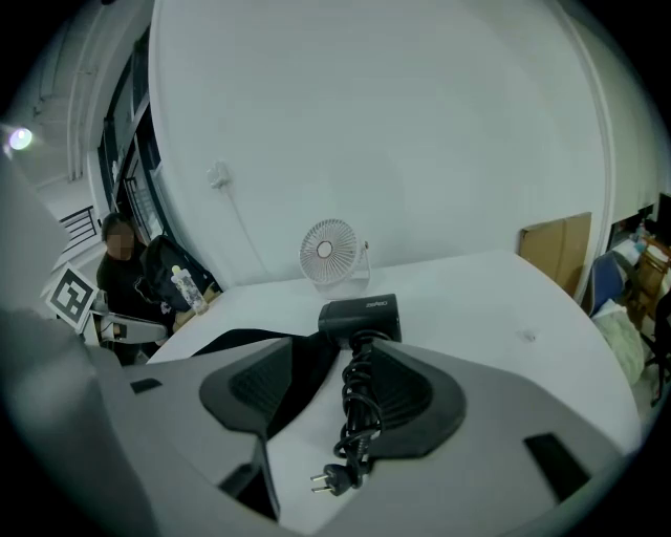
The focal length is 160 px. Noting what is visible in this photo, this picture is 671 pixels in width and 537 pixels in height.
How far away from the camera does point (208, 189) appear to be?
55.8 cm

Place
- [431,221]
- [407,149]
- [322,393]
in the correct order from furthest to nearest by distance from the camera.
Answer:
[431,221], [407,149], [322,393]

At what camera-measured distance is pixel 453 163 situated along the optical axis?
35.4 centimetres

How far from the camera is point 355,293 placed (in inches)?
14.11

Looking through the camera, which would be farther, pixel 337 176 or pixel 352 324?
pixel 337 176

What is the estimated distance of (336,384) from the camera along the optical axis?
187 mm

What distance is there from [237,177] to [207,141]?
0.250 metres

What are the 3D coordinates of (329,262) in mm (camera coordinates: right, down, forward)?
(-8, -5, 324)

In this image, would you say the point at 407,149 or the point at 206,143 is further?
the point at 206,143

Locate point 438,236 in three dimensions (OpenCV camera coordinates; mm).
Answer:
(344, -95, 460)

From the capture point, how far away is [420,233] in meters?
0.469

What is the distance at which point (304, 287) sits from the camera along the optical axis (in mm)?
493

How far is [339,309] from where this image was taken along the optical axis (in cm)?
22.5

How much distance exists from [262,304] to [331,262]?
0.313m

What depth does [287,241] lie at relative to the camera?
593 millimetres

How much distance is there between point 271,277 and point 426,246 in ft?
2.118

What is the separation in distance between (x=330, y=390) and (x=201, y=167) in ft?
2.953

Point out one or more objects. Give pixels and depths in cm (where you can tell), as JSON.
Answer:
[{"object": "dryer", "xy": [361, 317], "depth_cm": 20.2}, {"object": "plug", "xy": [327, 480]}]
